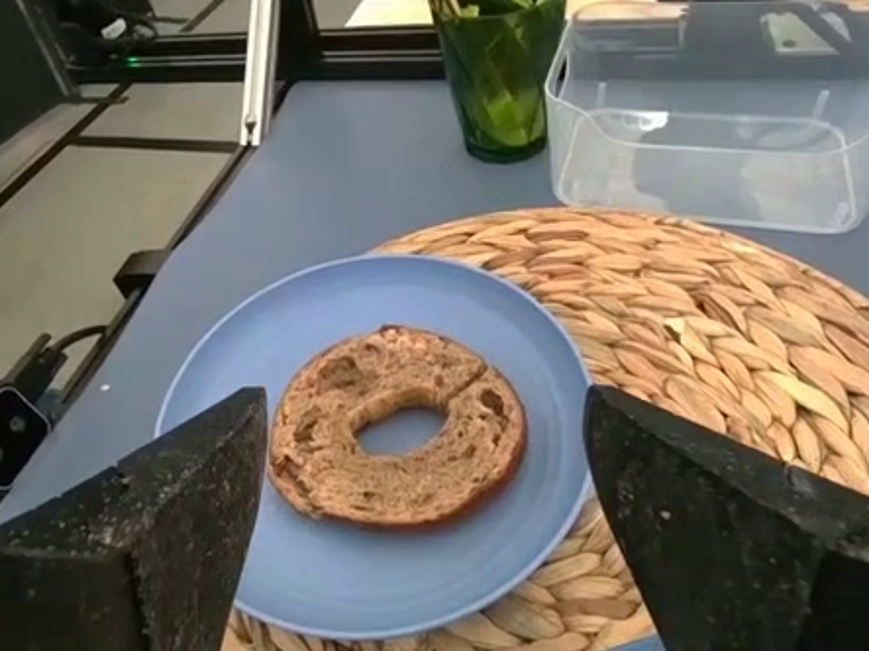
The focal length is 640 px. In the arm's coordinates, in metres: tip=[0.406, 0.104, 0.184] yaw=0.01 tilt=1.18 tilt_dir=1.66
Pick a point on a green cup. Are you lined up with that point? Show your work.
Green cup: at (495, 34)
Spot straight below the gripper: below the image
Error right in the image ≈ 0.060 m
Error up in the image ≈ 0.337 m
Image right, in the arm's axes = (cos(yaw), sin(yaw)) = (cos(0.01), sin(0.01)) = (1.000, 0.010)
Image up, in the arm's axes = (-sin(yaw), cos(yaw)) = (-0.010, 1.000)
Move = error right * image right + error up * image up = 0.060 * (1.000, 0.010) + 0.337 * (-0.010, 1.000) = (0.057, 0.338) m
Target = tip + move = (0.406, 0.104) + (0.057, 0.338) = (0.463, 0.442) m
Distance to move = sqrt(0.057^2 + 0.338^2) = 0.343 m
Lined up (within 0.02 m)? 0.343 >= 0.02, so no
